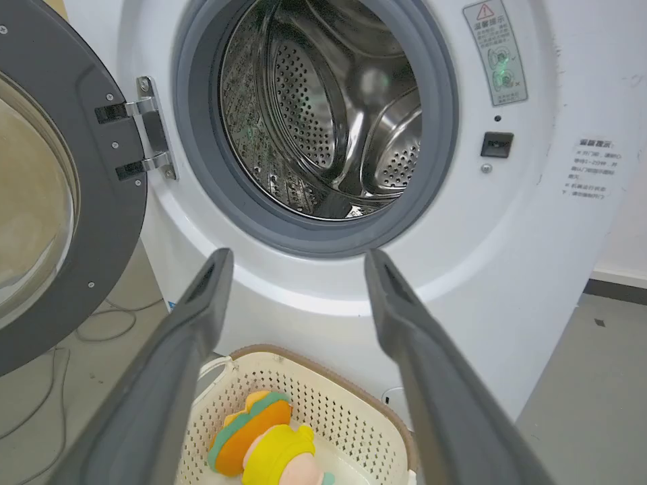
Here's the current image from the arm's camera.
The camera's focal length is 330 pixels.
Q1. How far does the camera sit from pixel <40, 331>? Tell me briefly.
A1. Pixel <40, 331> has a depth from the camera of 15.1 in.

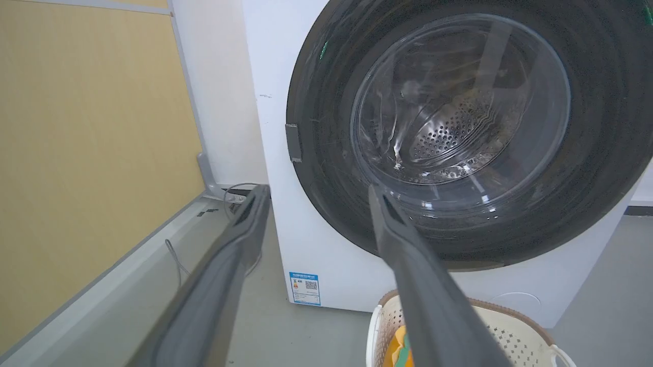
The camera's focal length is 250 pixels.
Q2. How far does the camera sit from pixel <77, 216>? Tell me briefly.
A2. Pixel <77, 216> has a depth from the camera of 25.3 in.

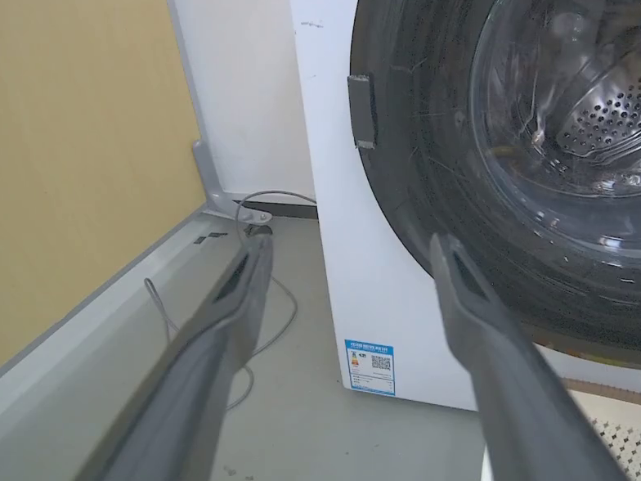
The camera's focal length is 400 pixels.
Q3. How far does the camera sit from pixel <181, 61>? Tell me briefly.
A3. Pixel <181, 61> has a depth from the camera of 39.0 in.

